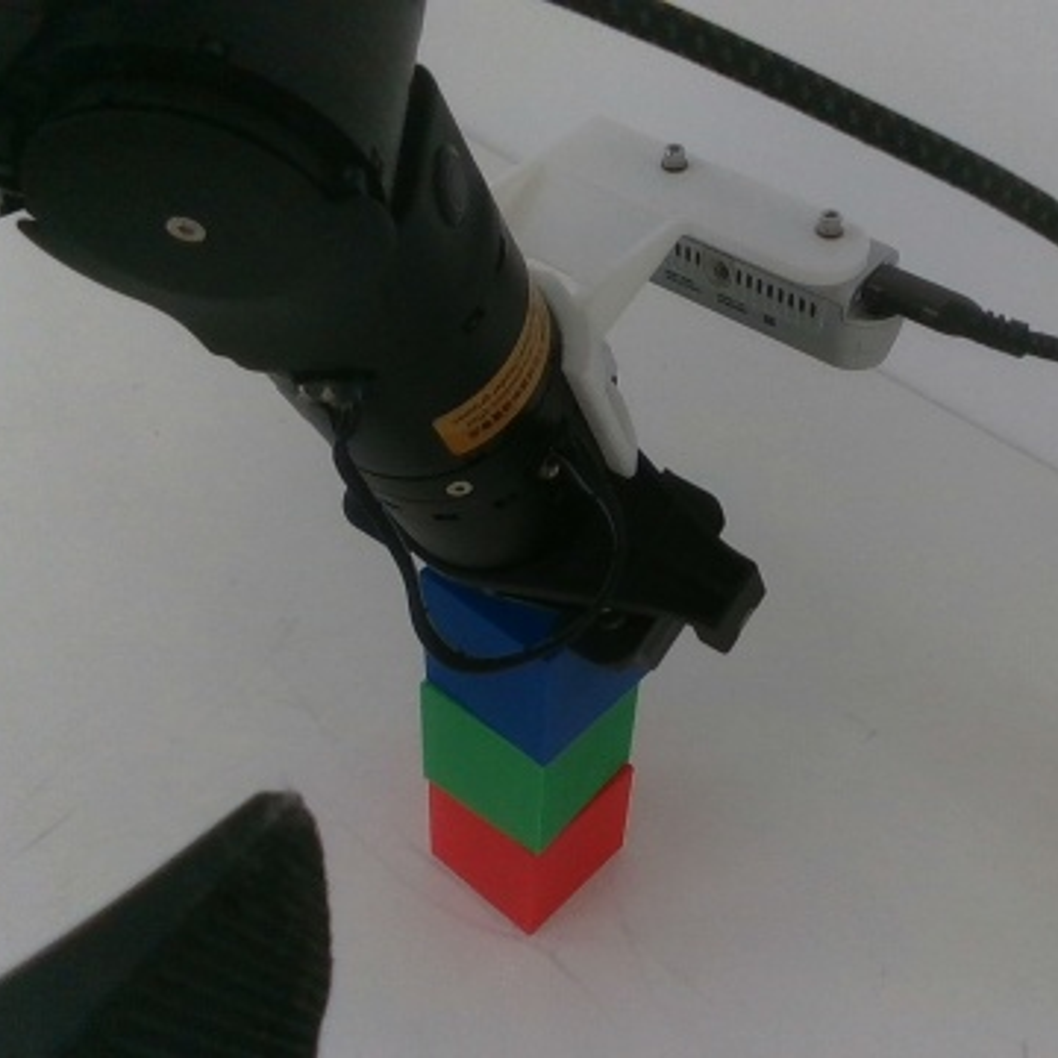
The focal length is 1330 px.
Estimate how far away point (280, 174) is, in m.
0.188
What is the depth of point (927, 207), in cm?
67.2
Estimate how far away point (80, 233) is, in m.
0.198
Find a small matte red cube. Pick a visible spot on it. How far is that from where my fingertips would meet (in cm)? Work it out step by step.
Where the fingertips would meet: pixel (738, 880), depth: about 11.9 cm
Small matte red cube: pixel (524, 883), depth: about 45.8 cm
Forward = object depth - fingertip depth = 45.8 - 11.9 = 33.9 cm
Right of the fingertips: about -5.5 cm
Down from the fingertips: about 9.1 cm
Straight-line distance = sqrt(forward^2 + right^2 + down^2) = sqrt(33.9^2 + (-5.5)^2 + 9.1^2) = 35.5 cm
